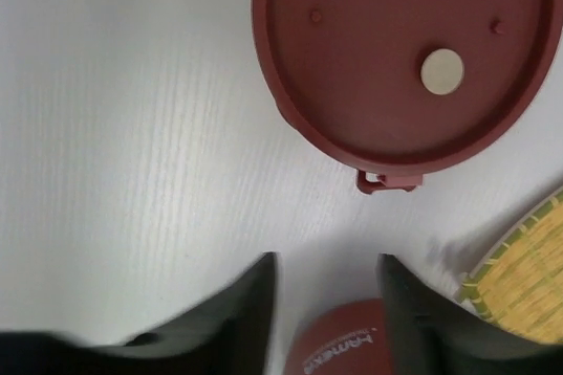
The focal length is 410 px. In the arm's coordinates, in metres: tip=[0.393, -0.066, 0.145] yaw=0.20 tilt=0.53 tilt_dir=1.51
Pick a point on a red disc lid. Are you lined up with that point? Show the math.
Red disc lid: pixel (402, 60)
Where the gripper would land: (304, 170)
Gap right in the picture: about 0.044 m
Gap up in the picture: about 0.070 m
Picture right, in the arm's axes = (cos(yaw), sin(yaw)) = (cos(0.20), sin(0.20)) = (0.980, 0.199)
Picture up, in the arm's axes = (-sin(yaw), cos(yaw)) = (-0.199, 0.980)
Move = gap right * picture right + gap up * picture up = 0.044 * (0.980, 0.199) + 0.070 * (-0.199, 0.980) = (0.029, 0.077) m
Goal = tip + move = (0.393, -0.066) + (0.029, 0.077) = (0.422, 0.011) m
Distance to move = sqrt(0.029^2 + 0.077^2) = 0.082 m
Lined up (within 0.02 m)? 0.082 >= 0.02, so no
